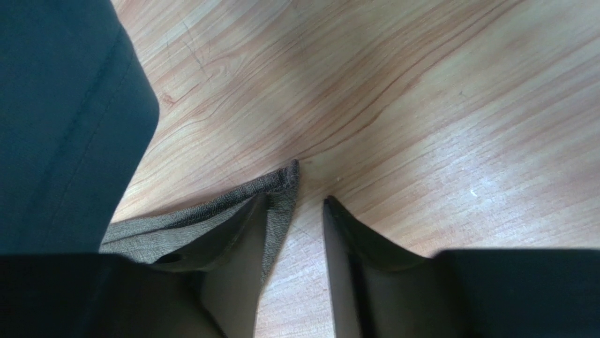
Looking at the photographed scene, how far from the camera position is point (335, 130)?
0.145 metres

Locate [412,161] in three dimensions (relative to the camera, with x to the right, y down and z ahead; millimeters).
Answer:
(53, -3, 137)

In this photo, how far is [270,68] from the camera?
14.9cm

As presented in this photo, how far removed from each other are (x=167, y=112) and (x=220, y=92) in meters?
0.038

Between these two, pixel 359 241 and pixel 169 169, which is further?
pixel 169 169

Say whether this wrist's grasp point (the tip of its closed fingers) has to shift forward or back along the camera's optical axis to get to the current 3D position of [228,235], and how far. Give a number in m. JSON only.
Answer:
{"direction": "back", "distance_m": 0.057}

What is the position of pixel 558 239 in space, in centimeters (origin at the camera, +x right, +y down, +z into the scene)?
(10.9, 3.0, 12.4)

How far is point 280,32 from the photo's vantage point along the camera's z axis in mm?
144

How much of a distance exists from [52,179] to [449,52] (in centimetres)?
14.9

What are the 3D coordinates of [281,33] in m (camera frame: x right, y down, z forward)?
(-0.007, -0.065, 0.144)

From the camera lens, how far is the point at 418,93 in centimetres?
13.0

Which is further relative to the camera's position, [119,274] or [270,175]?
[270,175]

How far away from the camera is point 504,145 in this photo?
124 millimetres

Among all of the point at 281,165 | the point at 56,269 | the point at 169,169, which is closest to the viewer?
the point at 56,269

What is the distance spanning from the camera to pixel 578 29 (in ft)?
0.359

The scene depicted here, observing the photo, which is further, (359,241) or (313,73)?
(313,73)

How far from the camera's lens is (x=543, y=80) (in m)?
0.116

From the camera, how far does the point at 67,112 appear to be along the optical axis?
0.294 ft

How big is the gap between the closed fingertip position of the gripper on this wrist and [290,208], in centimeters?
1.2

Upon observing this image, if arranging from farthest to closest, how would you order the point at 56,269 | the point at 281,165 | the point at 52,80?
the point at 281,165, the point at 52,80, the point at 56,269

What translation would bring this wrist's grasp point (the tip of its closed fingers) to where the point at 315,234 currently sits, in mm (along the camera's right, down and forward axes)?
(11, 18, 10)

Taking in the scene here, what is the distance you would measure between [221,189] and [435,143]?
114 mm

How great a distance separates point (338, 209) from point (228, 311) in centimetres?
6.1

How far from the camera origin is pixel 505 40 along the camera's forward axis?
0.117 metres

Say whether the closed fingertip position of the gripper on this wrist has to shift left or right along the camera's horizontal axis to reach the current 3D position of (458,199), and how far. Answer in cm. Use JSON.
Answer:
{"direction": "right", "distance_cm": 7.3}

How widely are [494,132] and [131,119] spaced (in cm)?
14.4

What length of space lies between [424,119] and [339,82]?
1.63 inches
